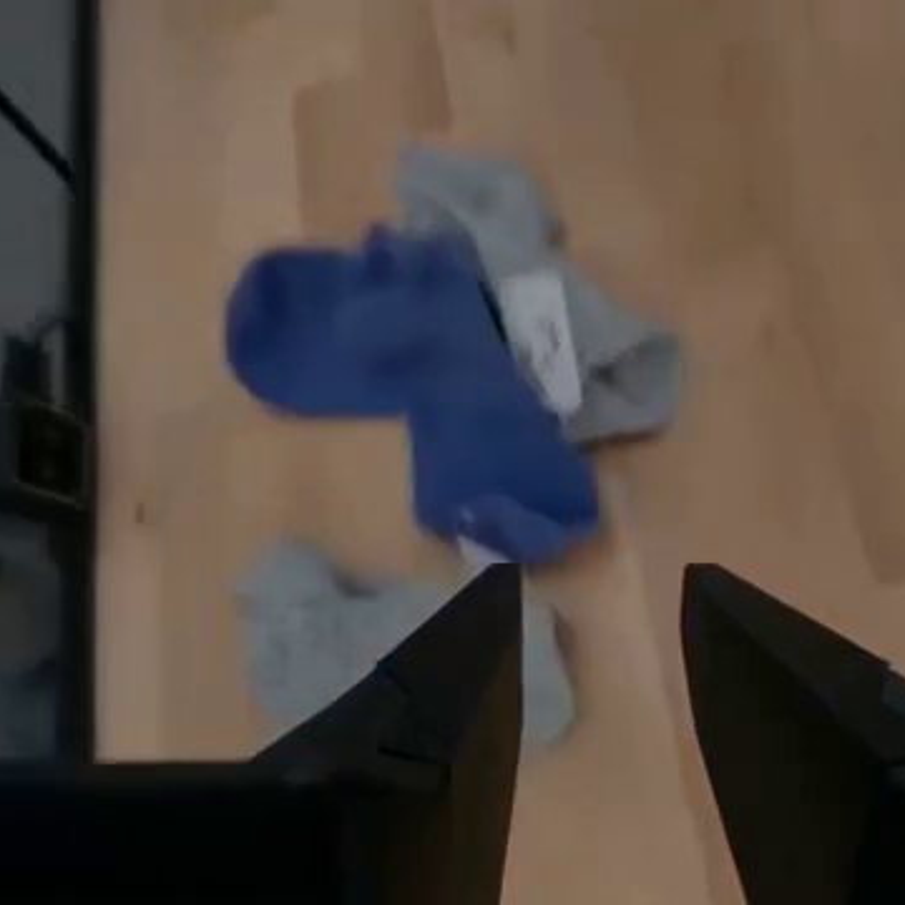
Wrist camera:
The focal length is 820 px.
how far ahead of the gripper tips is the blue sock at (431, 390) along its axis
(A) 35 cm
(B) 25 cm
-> B
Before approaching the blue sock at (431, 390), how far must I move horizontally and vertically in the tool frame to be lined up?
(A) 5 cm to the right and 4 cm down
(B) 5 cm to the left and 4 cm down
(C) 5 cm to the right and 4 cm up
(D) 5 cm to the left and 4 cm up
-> B
